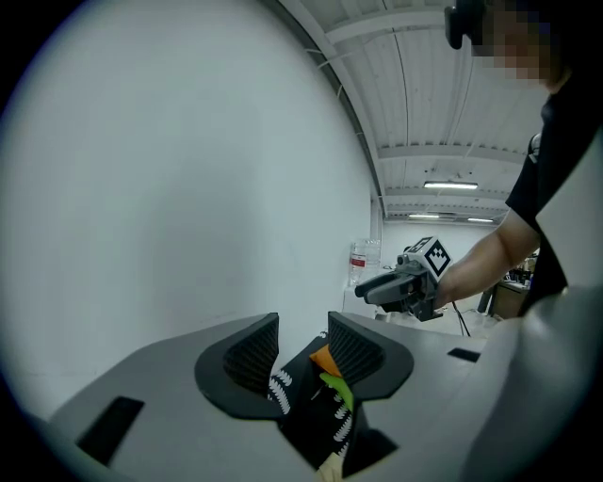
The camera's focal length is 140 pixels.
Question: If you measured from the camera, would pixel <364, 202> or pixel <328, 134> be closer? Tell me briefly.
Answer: Pixel <328, 134> is in front.

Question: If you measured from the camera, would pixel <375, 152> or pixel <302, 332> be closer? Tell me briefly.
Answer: Pixel <302, 332> is in front.

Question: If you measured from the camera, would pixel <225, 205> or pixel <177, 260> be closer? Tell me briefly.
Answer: Pixel <177, 260> is in front.

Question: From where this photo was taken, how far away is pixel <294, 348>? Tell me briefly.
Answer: Depth: 61.3 centimeters.

